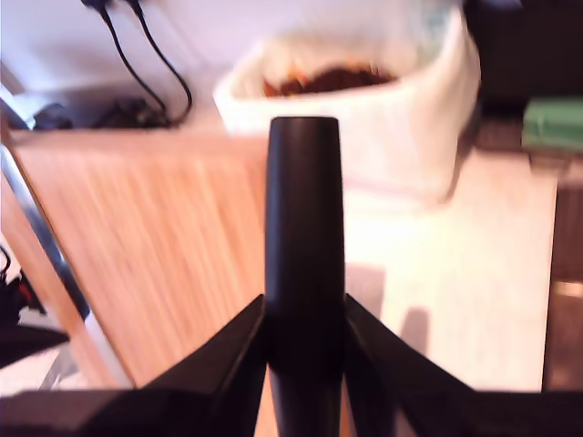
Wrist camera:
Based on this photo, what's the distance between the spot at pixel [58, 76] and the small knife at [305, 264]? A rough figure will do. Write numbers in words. one hundred two centimetres
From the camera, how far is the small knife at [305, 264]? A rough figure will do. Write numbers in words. ten centimetres
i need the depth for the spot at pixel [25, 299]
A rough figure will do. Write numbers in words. forty-two centimetres
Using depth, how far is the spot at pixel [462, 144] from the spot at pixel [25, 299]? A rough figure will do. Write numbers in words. fifty-two centimetres
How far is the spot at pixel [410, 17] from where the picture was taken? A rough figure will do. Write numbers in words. forty-four centimetres
